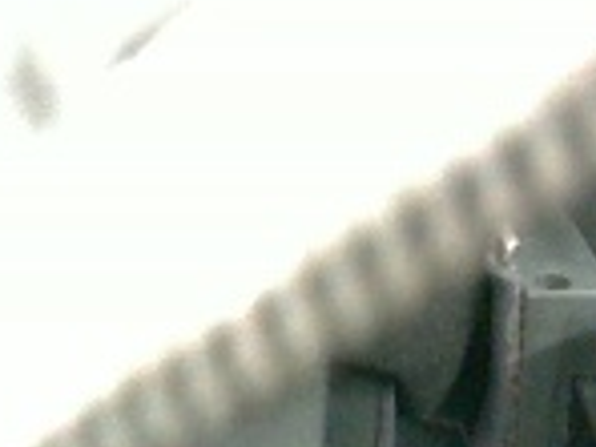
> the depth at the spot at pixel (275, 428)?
65 millimetres, roughly.
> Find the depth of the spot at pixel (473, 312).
The spot at pixel (473, 312) sits about 88 millimetres away.
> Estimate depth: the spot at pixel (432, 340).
It's 88 millimetres away.
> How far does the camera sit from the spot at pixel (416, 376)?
I'd estimate 88 millimetres.
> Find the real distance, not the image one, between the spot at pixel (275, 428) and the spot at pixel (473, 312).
Just about 31 millimetres.
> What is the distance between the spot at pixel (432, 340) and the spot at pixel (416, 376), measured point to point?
Somewhere around 4 millimetres.
